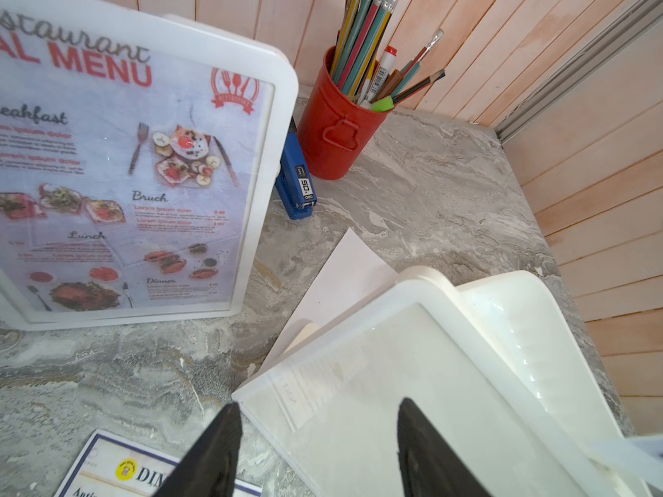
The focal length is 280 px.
Q: depth from camera for the surface at (134,34)
A: About 9.8 cm.
Q: Can you tell how far the surface at (387,65) is from the camera?
A: Approximately 32.1 cm.
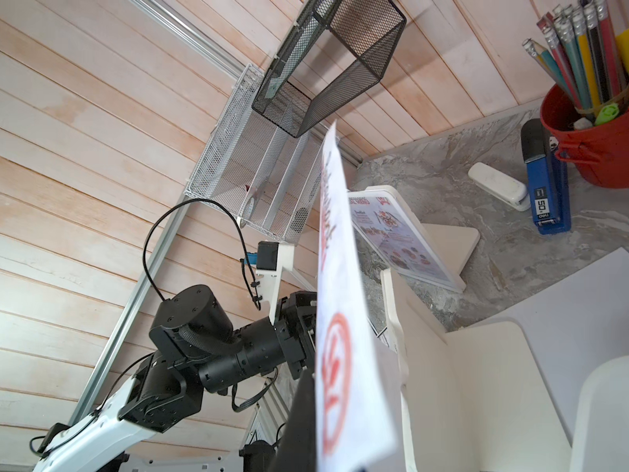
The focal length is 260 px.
Q: depth from camera for the surface at (227,351)
A: About 29.8 cm.
Q: Can you tell how far the surface at (133,122) is from the camera?
A: Approximately 66.5 cm.
